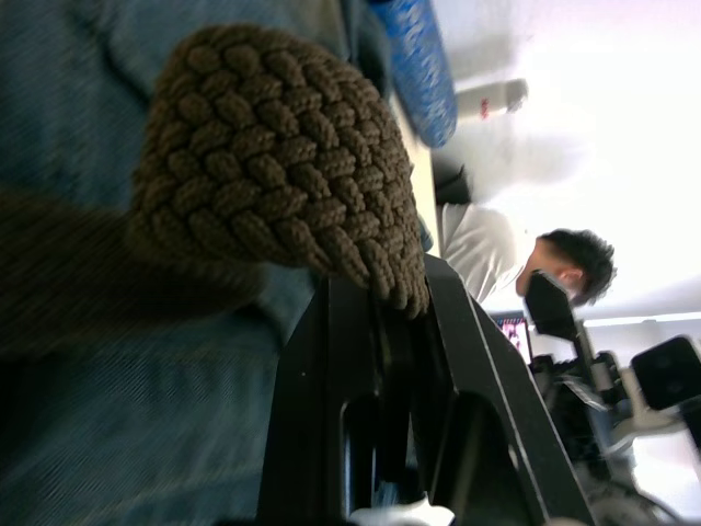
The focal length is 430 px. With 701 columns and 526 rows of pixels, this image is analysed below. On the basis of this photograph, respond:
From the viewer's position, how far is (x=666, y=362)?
0.908ft

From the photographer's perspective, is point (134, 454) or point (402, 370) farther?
point (134, 454)

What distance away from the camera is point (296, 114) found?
5.9 cm

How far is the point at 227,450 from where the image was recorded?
0.145m

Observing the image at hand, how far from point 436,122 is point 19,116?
2.253 ft

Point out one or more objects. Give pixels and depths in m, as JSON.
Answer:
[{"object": "braid", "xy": [274, 164], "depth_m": 0.058}]

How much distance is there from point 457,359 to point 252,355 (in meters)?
0.108

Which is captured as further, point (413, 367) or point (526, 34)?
point (526, 34)

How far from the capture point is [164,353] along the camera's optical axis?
0.121 m

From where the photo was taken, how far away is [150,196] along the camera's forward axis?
0.197 ft

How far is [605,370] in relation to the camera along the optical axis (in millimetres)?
280

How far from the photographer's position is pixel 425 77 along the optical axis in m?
0.593

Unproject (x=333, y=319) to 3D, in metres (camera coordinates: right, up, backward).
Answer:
(-0.002, -0.009, -0.068)

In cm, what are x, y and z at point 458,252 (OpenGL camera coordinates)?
(28.9, 2.5, -113.6)

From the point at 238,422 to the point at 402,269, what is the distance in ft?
0.367

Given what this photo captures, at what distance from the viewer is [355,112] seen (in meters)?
0.063

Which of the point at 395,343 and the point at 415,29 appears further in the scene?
the point at 415,29

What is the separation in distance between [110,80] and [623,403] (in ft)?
1.053
